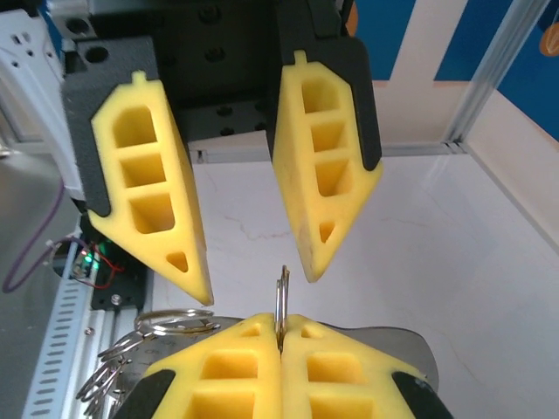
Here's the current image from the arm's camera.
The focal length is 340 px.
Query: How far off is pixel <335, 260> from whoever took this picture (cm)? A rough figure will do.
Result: Roughly 57 cm.
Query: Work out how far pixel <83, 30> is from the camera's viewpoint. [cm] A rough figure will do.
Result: Roughly 10 cm.
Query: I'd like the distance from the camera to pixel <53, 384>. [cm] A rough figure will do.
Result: Roughly 40 cm.
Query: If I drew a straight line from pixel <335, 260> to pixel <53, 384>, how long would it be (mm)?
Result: Roughly 414 mm.
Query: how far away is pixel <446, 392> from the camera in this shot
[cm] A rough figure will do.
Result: Roughly 44 cm.
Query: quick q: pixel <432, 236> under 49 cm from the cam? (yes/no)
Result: No.
